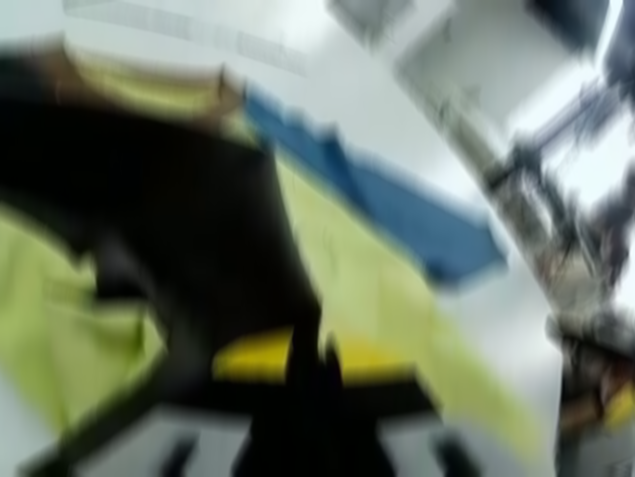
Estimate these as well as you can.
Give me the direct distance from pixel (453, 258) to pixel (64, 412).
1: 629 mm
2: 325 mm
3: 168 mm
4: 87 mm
2
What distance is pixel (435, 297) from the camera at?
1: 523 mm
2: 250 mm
2
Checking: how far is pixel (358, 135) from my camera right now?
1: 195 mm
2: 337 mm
2
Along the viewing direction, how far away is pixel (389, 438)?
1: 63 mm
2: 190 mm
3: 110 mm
1
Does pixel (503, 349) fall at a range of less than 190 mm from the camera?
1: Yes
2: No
2
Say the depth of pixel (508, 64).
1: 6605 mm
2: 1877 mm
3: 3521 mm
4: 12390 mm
3
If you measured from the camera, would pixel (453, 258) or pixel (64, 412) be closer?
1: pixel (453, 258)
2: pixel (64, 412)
2
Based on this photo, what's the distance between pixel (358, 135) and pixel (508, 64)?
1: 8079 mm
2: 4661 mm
2
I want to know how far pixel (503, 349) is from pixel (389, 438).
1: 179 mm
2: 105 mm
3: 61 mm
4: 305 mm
4
